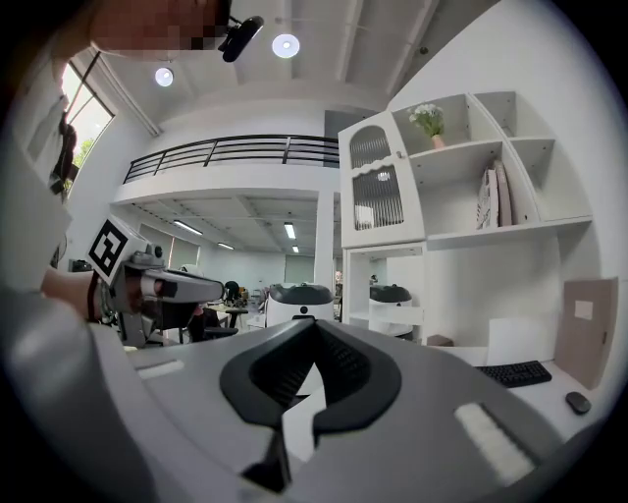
Distance of the black-railed gallery near (235, 152) from the lens? (Unit: millimetres) Number only.
2330
Work out how far the spot at (255, 120) is from the camera's viewpoint. (Unit: millimetres) Number only.
2501
I'd like the distance from the camera to the spot at (226, 189). (Unit: millimetres) Number only.
2073
